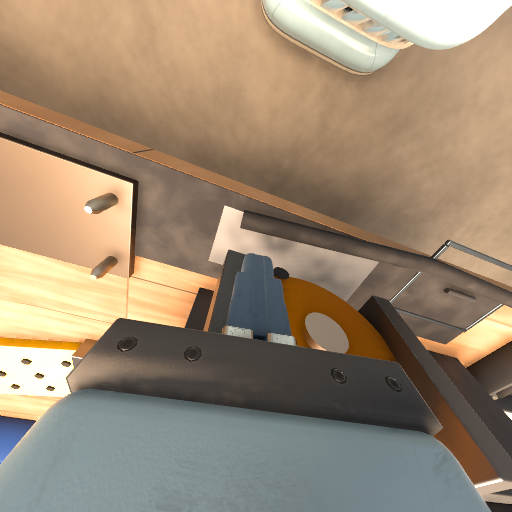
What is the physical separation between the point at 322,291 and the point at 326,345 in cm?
9.3

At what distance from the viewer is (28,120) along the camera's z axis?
223 mm

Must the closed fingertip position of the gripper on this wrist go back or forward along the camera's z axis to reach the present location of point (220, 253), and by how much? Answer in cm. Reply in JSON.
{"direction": "forward", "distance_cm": 16.0}

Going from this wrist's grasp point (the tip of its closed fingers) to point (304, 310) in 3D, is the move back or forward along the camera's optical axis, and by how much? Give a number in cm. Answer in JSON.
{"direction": "forward", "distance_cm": 5.9}

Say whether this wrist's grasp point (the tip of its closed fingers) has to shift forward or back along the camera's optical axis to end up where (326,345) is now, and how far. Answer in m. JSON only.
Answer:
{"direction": "forward", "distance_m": 0.019}

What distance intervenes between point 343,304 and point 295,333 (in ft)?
0.327

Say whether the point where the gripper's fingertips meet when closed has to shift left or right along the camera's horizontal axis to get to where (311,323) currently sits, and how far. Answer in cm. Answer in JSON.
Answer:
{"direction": "right", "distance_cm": 5.3}

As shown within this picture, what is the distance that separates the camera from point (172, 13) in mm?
708

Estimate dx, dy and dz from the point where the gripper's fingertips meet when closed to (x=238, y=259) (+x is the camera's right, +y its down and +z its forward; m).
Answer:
(-0.018, -0.007, 0.056)

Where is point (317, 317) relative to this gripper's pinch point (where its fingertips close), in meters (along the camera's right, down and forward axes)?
(0.061, 0.050, 0.045)

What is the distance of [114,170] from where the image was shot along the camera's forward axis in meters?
0.250

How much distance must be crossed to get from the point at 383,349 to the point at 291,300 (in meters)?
0.105

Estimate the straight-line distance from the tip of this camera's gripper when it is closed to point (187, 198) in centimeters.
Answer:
17.1

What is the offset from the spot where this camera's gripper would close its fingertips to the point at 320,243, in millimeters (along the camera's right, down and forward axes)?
(92, -29, 129)

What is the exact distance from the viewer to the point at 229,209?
0.904 ft

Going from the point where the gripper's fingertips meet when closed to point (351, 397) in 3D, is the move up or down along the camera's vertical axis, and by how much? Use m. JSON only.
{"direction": "down", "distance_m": 0.027}

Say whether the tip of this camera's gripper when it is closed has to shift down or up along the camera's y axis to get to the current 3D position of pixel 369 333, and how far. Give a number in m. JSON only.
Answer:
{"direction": "down", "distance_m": 0.074}

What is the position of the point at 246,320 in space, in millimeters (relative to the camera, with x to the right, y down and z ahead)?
(-4, 27, 84)

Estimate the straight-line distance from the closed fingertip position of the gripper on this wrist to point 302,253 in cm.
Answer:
17.6

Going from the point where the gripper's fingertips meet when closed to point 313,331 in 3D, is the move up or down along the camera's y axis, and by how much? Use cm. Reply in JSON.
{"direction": "down", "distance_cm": 5.7}
